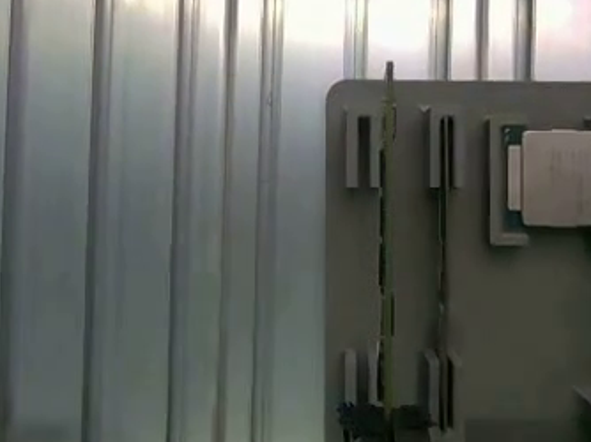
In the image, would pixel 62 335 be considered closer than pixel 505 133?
No

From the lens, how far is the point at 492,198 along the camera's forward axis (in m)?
0.306

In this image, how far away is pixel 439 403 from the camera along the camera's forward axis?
304 mm

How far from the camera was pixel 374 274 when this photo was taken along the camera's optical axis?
320mm

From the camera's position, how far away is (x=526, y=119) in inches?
11.93

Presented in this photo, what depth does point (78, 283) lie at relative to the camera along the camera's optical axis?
0.337 metres

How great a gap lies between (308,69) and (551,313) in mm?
160

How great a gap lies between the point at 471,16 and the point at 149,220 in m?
0.180

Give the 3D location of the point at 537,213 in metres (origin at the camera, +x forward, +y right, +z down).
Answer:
(0.302, 0.107, -0.003)

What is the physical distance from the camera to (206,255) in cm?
33.3

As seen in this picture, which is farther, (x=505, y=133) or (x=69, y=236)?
(x=69, y=236)

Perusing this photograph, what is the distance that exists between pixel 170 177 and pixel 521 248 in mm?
166

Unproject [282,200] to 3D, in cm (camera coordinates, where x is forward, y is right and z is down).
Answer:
(32.7, -0.6, -1.0)

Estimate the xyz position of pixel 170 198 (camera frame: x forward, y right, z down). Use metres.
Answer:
(0.332, -0.058, -0.011)

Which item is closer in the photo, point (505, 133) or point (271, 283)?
point (505, 133)

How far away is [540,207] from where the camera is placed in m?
0.301

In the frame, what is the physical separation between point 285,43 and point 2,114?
13.7 centimetres

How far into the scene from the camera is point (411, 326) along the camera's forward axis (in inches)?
12.59

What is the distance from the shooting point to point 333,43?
323mm

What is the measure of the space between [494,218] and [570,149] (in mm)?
46

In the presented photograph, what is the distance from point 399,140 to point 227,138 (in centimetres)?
8.1
